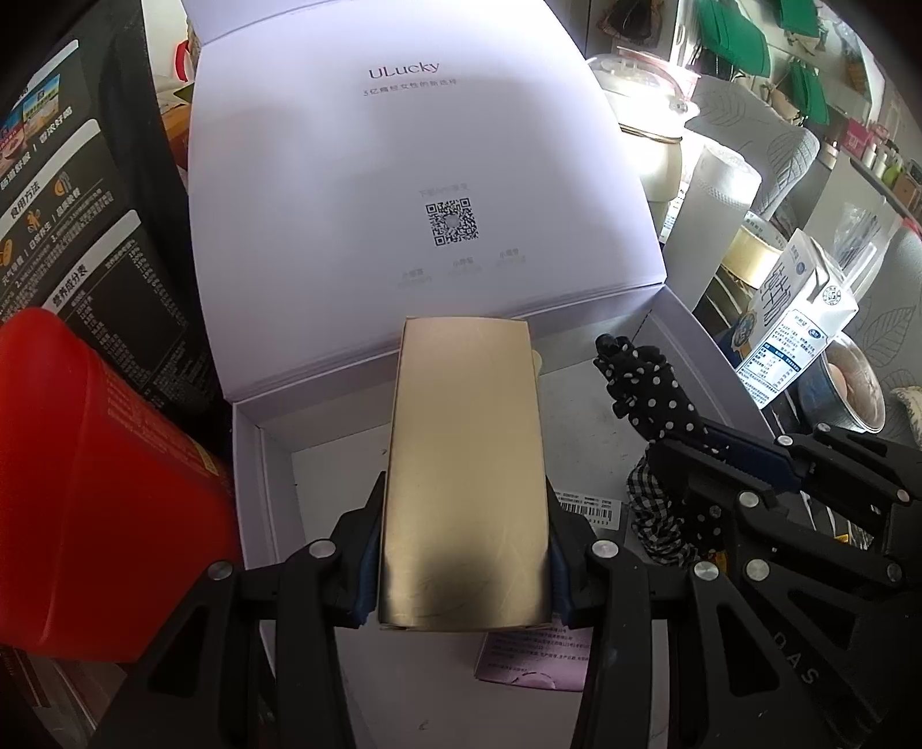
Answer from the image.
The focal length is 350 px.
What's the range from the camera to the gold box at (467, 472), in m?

0.094

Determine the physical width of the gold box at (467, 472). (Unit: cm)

4.3

